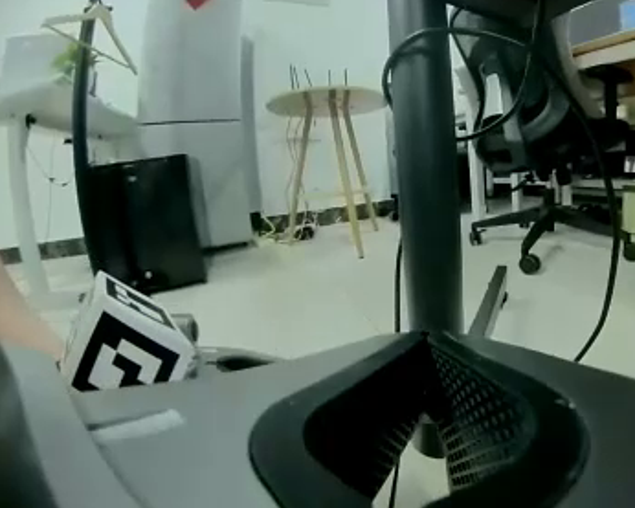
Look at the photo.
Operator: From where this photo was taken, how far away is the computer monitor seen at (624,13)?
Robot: 40.4 cm.
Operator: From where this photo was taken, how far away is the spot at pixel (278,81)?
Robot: 164.2 cm.
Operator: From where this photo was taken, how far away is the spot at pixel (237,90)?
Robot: 134.9 cm.
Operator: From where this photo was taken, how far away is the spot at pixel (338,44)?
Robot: 161.7 cm.
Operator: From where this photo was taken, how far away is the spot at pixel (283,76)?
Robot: 163.9 cm.
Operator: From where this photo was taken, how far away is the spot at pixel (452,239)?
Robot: 19.3 cm.
